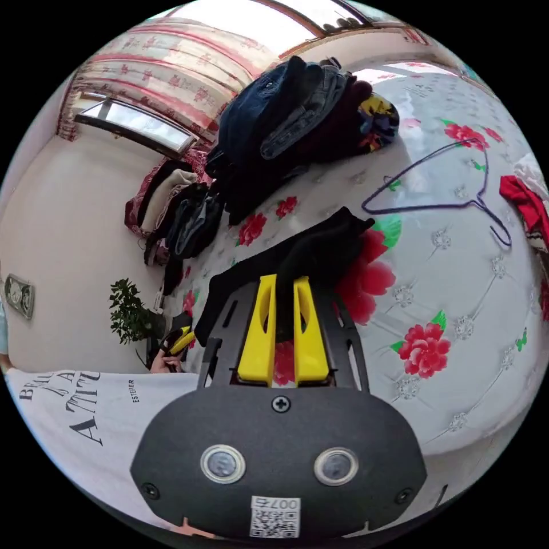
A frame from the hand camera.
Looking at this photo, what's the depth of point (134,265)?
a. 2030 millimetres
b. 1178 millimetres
b
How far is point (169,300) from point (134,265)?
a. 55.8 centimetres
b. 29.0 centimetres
a
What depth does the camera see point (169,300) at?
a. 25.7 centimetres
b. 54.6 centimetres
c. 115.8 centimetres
c
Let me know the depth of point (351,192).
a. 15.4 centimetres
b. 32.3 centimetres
b
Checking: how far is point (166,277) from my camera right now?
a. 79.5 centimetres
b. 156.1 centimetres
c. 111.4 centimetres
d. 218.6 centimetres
c
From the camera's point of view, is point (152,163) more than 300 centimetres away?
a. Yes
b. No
b
